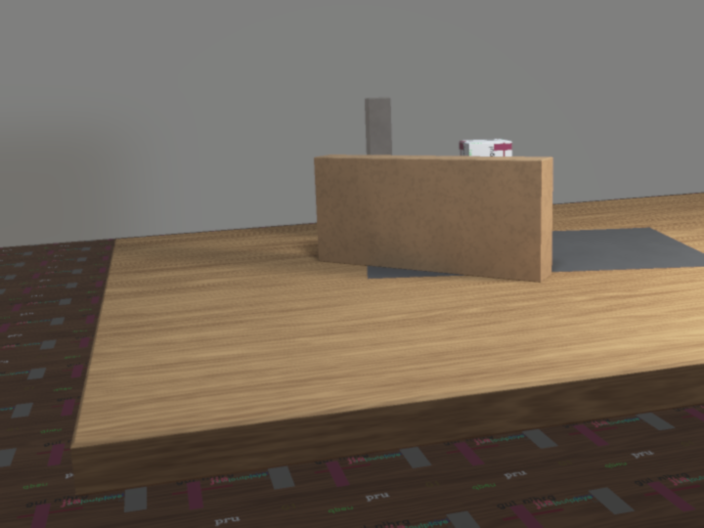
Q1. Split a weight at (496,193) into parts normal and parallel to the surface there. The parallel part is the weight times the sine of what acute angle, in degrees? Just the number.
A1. 90

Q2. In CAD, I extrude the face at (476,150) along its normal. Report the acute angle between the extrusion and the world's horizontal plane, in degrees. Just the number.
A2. 0

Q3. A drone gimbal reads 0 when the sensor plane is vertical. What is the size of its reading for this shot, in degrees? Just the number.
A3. 12

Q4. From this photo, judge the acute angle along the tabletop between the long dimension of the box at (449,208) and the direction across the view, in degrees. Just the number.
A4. 32

